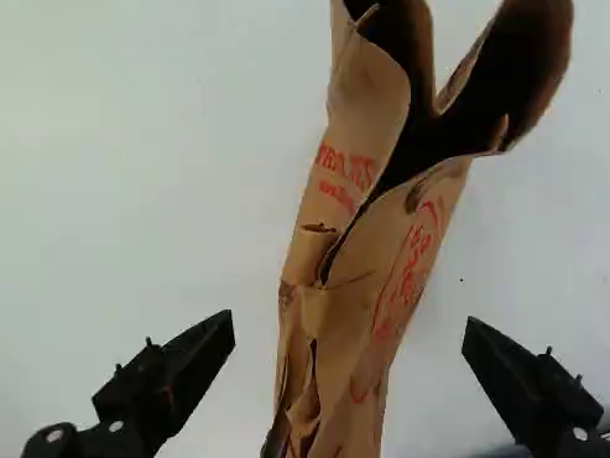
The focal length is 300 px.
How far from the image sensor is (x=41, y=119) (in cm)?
49.5

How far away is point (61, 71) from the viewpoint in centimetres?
47.2

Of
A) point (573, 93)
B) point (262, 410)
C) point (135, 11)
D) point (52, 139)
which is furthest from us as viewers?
point (262, 410)

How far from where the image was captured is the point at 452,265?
0.41 metres

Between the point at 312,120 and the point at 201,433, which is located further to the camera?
the point at 201,433

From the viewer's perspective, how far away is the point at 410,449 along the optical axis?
50.1cm

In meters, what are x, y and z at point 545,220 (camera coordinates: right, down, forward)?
(0.334, -0.013, 0.375)

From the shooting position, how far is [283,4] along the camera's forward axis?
1.290 ft

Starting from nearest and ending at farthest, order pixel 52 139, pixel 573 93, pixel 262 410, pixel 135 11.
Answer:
pixel 573 93, pixel 135 11, pixel 52 139, pixel 262 410

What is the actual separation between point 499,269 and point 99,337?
2.276 feet

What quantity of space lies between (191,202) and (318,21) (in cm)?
29.9

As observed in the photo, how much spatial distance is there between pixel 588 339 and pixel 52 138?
86.9cm

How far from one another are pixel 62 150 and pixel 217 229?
251mm

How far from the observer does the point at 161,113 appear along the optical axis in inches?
17.96

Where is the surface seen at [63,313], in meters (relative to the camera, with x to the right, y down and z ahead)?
(-0.428, 0.154, 0.580)

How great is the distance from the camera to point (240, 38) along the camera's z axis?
0.41 meters

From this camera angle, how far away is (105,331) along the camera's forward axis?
1.874 feet

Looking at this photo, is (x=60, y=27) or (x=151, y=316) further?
(x=151, y=316)

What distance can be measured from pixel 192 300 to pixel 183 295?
0.02 metres

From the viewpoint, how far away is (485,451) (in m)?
0.47

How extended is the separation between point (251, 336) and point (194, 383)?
0.39m

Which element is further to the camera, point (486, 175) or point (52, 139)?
point (52, 139)

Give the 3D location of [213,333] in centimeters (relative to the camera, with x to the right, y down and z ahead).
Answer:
(-4.9, 5.6, 16.3)
